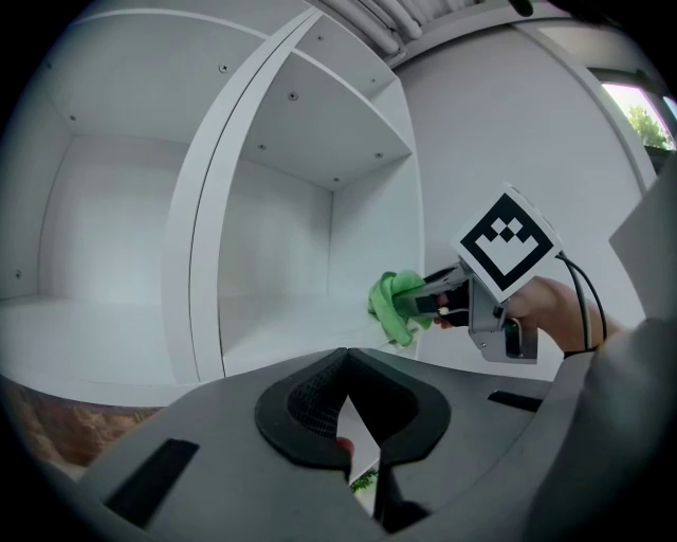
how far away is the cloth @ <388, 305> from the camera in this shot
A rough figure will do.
19 centimeters.

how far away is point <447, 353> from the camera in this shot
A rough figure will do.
48 centimeters.

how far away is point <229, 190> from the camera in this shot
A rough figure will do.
7 centimeters.

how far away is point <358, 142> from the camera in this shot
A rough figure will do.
24 centimeters.

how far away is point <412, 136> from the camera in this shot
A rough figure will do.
27 centimeters.

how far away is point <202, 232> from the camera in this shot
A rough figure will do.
7 centimeters.

